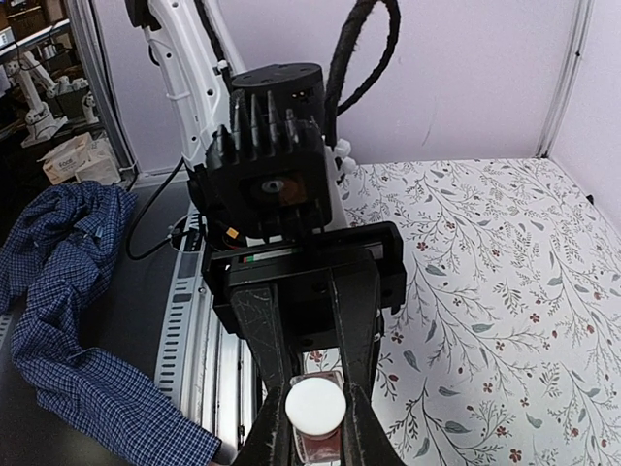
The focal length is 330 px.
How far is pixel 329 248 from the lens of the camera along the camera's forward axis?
0.517ft

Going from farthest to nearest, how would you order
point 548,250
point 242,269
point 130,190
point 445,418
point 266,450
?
1. point 130,190
2. point 548,250
3. point 445,418
4. point 242,269
5. point 266,450

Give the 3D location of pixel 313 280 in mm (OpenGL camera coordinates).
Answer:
(1, -22, -147)

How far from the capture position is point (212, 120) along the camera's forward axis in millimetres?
262

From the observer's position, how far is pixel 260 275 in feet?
0.48

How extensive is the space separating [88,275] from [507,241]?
0.65 metres

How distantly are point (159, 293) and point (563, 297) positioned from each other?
0.61 metres

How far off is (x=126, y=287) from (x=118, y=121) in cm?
35.7

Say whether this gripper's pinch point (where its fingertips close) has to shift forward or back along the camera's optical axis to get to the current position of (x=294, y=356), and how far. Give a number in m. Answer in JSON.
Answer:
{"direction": "forward", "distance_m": 0.049}

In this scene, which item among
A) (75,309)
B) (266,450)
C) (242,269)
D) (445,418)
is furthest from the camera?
(75,309)

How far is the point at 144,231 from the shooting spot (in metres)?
0.55

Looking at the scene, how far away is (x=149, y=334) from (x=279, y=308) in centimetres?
35.3

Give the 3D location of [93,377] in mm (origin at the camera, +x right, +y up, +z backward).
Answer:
(-264, -177, -314)

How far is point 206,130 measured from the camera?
0.27m

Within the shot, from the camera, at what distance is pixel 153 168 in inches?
26.70

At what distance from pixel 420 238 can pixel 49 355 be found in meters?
0.57

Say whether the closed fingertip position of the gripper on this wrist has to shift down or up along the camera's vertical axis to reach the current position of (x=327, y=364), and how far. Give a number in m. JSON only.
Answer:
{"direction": "down", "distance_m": 0.105}

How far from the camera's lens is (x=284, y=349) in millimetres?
126

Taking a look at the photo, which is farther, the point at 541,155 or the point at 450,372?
the point at 541,155

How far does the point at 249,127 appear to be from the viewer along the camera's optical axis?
9.1 centimetres

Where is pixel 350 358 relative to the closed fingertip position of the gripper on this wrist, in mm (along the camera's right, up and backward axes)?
(14, 4, -26)

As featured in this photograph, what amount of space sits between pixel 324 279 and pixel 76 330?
1.281 ft

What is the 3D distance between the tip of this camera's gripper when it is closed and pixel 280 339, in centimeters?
3.8

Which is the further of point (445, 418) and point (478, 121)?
point (478, 121)

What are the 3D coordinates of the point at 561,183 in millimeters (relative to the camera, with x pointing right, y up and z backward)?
(569, 110, -602)

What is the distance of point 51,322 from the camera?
12.72 inches
